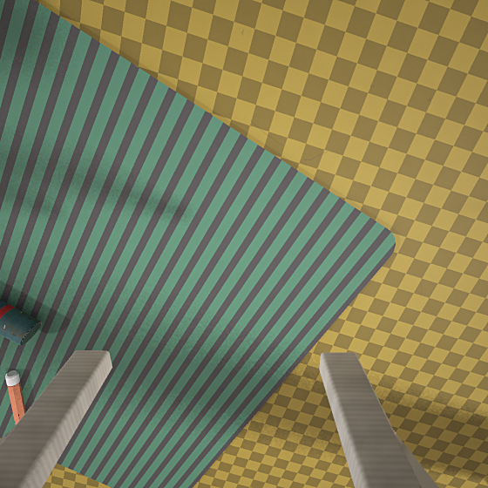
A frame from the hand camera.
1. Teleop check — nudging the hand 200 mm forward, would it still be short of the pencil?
No
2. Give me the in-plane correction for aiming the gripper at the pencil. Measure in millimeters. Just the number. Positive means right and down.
(-172, 128)
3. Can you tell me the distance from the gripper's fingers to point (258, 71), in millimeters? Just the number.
143
